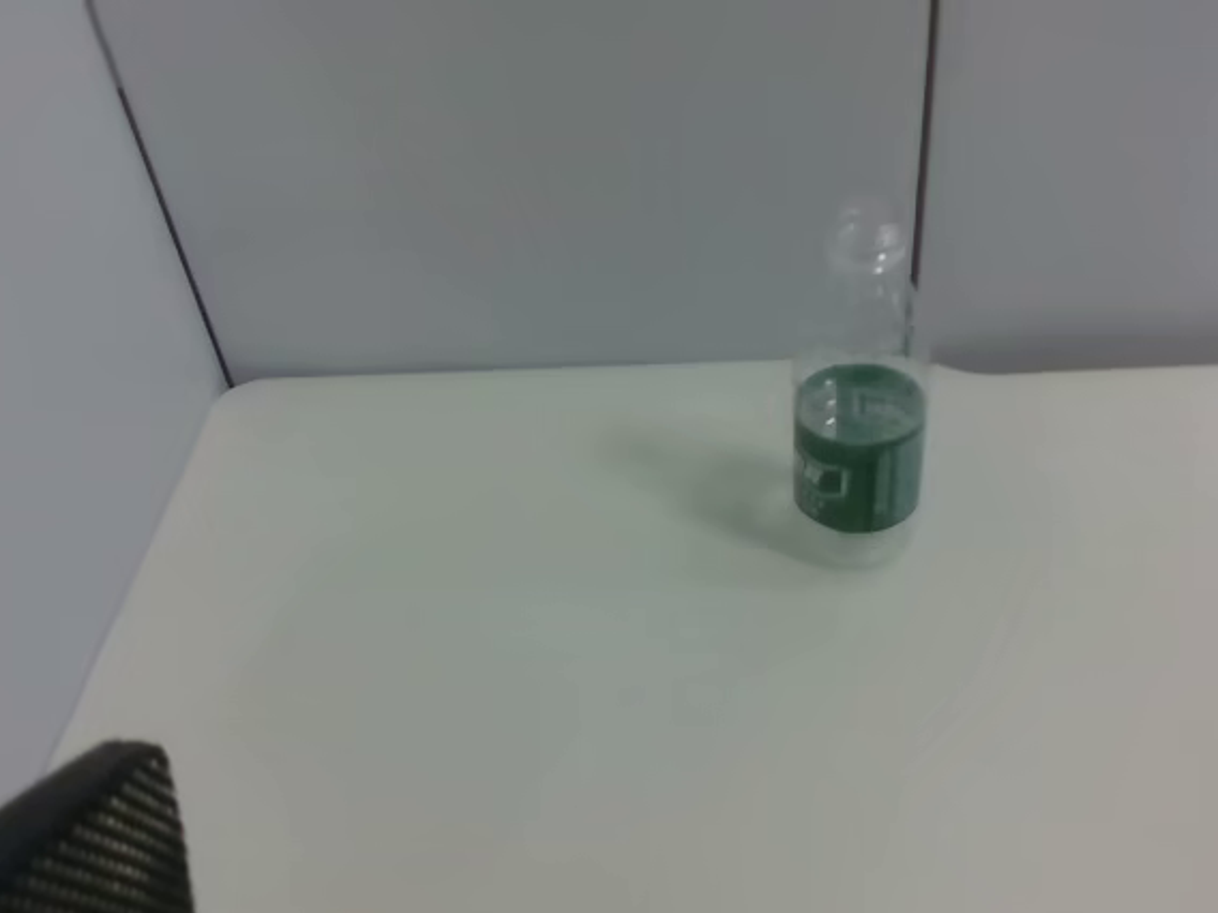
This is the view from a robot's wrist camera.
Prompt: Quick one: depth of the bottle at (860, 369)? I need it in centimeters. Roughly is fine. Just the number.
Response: 55

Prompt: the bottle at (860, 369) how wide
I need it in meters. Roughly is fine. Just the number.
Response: 0.06

